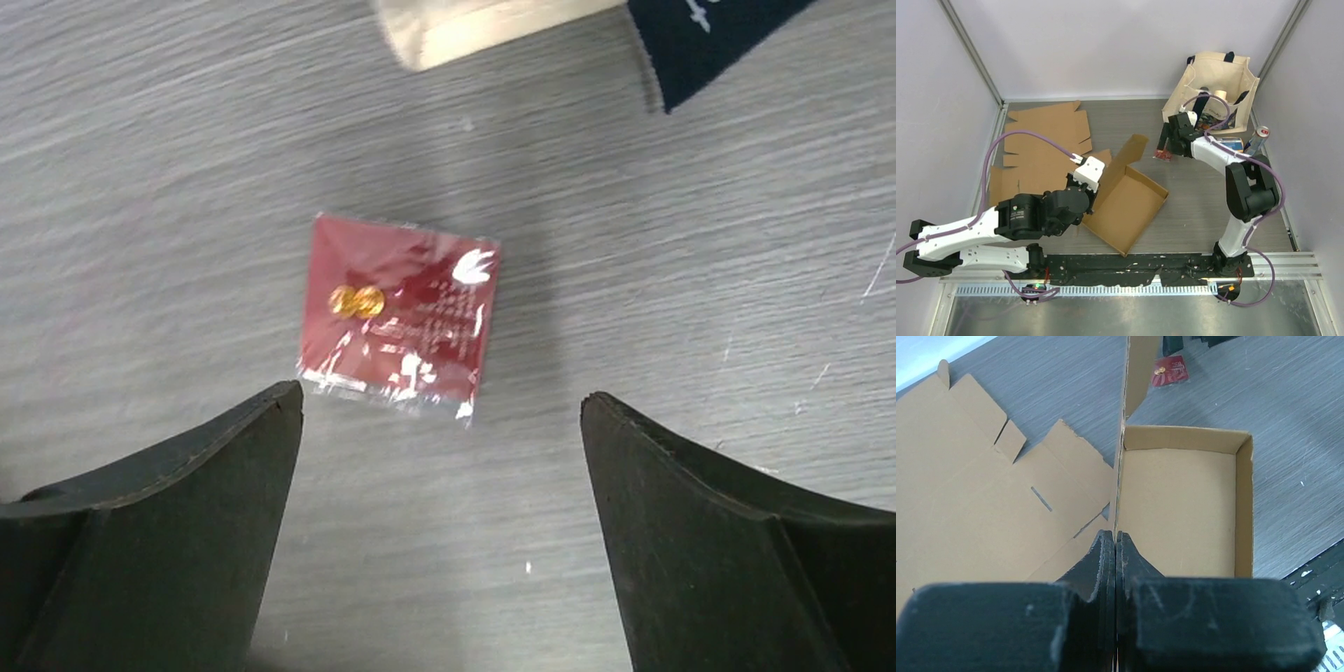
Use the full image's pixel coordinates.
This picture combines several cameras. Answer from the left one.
Could a parallel gripper set to 30 mm close around the small red packet at <398, 316>? Answer in JSON.
=> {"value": false}
How far from the camera would you say the small red packet at <398, 316> is, in millimetres? Answer in JSON.
=> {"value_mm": 202}
